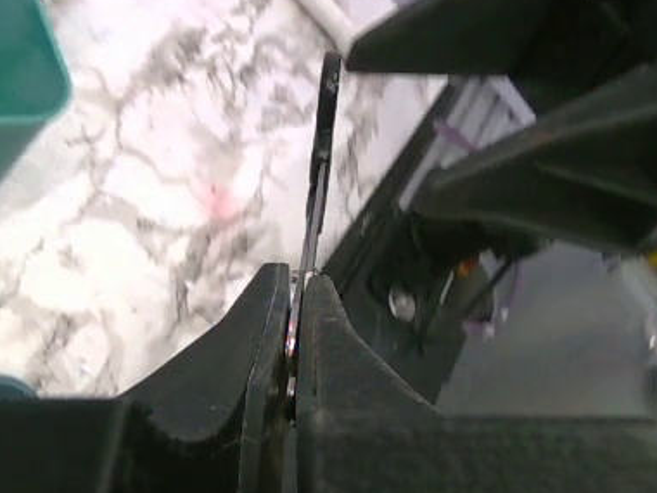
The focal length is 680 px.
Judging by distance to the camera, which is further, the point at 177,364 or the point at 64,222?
the point at 64,222

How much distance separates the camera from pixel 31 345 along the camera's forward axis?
0.383 m

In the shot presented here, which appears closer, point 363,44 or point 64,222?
point 363,44

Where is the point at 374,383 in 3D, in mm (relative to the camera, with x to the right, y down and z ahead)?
(6, 17, 85)

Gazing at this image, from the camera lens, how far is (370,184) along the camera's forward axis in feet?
2.099

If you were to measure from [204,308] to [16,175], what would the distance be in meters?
0.149

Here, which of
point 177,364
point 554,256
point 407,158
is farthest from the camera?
point 554,256

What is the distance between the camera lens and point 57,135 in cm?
44.0

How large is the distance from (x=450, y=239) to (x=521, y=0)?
366mm

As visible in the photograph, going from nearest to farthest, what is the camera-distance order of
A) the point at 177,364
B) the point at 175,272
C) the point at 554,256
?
the point at 177,364 → the point at 175,272 → the point at 554,256

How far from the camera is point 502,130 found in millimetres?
845

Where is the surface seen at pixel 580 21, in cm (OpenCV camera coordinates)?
(9.6, -8.5, 25.3)

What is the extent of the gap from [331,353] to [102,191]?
0.387 meters

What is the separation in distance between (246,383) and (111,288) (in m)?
0.365

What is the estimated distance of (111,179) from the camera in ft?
1.496

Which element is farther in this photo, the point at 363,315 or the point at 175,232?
the point at 363,315

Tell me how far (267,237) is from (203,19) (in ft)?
0.665

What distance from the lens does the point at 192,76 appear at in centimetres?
54.0

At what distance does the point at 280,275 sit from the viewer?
5.51 inches

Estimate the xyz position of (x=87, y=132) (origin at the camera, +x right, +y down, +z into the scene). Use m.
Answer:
(-0.165, -0.078, 0.457)

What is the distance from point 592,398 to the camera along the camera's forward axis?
74.9 centimetres

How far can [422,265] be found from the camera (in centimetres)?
62.8

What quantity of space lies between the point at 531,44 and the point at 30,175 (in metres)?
0.308
